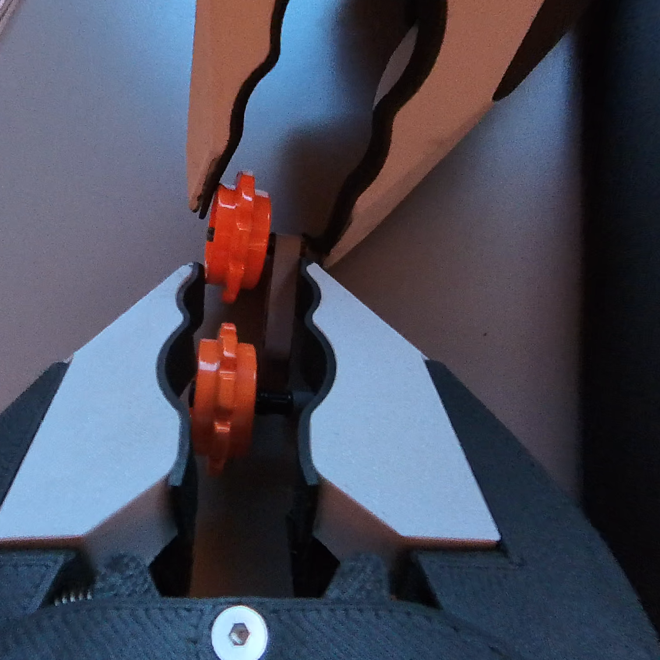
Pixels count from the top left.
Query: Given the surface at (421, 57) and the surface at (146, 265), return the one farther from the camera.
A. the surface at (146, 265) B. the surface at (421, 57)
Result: A
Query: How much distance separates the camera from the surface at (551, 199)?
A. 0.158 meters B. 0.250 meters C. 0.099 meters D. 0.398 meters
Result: A
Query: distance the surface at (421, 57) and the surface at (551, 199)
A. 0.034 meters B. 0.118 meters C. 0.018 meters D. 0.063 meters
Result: D
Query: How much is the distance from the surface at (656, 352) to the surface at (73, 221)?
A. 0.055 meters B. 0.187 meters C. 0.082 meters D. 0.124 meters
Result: B
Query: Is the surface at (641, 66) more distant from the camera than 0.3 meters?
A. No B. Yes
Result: A
